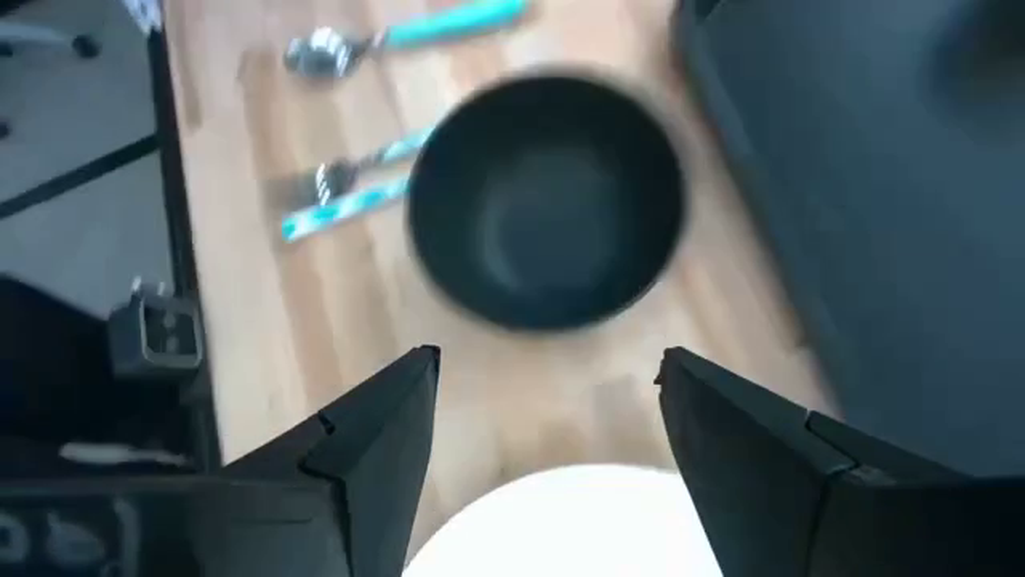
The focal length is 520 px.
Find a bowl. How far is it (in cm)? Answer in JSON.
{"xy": [545, 202], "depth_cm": 32.9}
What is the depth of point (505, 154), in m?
0.322
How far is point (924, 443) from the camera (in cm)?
26.5
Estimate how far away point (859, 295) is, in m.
0.289
